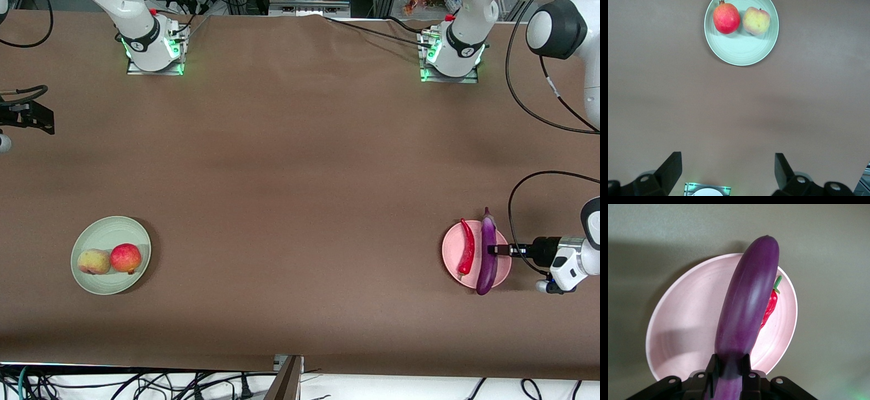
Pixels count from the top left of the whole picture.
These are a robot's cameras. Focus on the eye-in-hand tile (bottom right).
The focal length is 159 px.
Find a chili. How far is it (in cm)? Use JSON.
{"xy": [771, 306], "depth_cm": 20.4}
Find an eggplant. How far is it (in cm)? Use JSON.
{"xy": [749, 306], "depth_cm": 12.9}
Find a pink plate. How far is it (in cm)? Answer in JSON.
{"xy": [690, 326], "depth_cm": 18.6}
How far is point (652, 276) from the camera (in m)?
0.16
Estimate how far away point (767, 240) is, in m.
0.13
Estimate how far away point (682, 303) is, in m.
0.17
